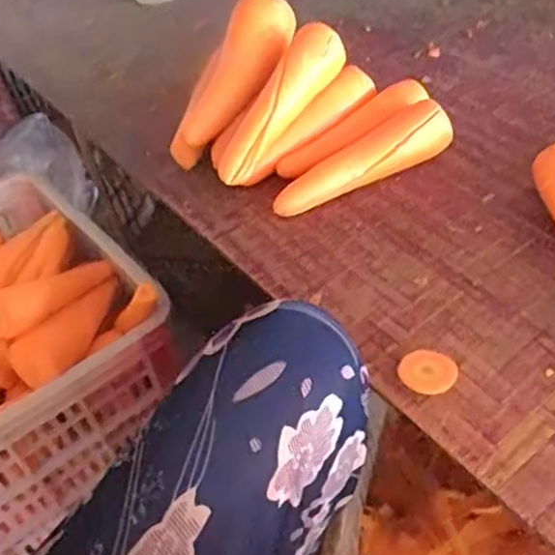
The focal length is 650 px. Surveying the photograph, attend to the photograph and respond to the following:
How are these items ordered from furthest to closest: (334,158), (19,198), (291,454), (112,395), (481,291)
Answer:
(19,198)
(112,395)
(334,158)
(481,291)
(291,454)

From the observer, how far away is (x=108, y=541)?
0.371m

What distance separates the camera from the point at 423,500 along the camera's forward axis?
59.4 cm

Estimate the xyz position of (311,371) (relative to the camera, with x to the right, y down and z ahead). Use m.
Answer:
(0.022, 0.059, 0.403)

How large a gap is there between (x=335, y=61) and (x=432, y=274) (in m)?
0.254

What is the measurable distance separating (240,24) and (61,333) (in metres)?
0.380

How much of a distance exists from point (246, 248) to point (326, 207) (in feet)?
0.293

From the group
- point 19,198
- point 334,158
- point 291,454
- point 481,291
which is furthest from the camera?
point 19,198

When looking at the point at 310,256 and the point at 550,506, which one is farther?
the point at 310,256

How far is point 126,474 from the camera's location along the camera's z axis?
0.396 meters

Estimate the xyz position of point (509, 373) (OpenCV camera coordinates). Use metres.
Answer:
(0.180, 0.075, 0.493)

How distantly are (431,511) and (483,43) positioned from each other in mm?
593

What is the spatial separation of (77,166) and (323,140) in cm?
75.9

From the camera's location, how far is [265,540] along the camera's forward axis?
383 millimetres

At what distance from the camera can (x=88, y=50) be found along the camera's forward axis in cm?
105.2

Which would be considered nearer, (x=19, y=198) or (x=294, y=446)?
(x=294, y=446)

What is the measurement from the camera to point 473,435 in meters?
0.458

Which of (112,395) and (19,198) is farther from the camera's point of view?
(19,198)

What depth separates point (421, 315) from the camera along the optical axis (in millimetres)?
546

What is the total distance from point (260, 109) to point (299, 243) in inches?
5.52

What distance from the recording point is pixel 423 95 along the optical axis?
0.679 m

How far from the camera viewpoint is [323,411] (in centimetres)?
40.0

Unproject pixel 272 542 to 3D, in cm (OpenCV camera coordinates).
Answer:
(-0.3, 16.0, 38.4)
